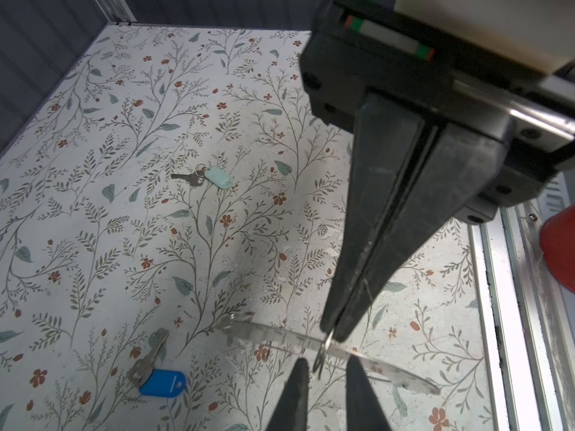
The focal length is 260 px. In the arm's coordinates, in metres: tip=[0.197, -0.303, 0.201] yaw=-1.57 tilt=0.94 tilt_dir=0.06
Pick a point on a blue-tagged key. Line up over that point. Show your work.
Blue-tagged key: at (160, 382)
Spot straight below the gripper: (336, 369)
Error right in the image ≈ -0.181 m
Error up in the image ≈ -0.011 m
Image right, in the arm's axes = (cos(yaw), sin(yaw)) = (cos(-1.57), sin(-1.57)) = (0.001, -1.000)
Image up, in the arm's axes = (-sin(yaw), cos(yaw)) = (1.000, 0.001)
Move = error right * image right + error up * image up = -0.181 * (0.001, -1.000) + (-0.011) * (1.000, 0.001) = (-0.011, 0.181) m
Target = tip + move = (0.197, -0.303) + (-0.011, 0.181) = (0.186, -0.122) m
Length of the move = sqrt((-0.011)^2 + 0.181^2) = 0.181 m
Lined up before the move (within 0.02 m)? 0.181 >= 0.02, so no
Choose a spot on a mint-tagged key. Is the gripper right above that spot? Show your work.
Mint-tagged key: at (217, 177)
Spot straight below the gripper: (336, 369)
Error right in the image ≈ -0.166 m
Error up in the image ≈ 0.229 m
Image right, in the arm's axes = (cos(yaw), sin(yaw)) = (cos(-1.57), sin(-1.57)) = (0.001, -1.000)
Image up, in the arm's axes = (-sin(yaw), cos(yaw)) = (1.000, 0.001)
Move = error right * image right + error up * image up = -0.166 * (0.001, -1.000) + 0.229 * (1.000, 0.001) = (0.229, 0.166) m
Target = tip + move = (0.197, -0.303) + (0.229, 0.166) = (0.426, -0.137) m
Length of the move = sqrt(0.229^2 + 0.166^2) = 0.283 m
Lined up (within 0.02 m)? 0.283 >= 0.02, so no
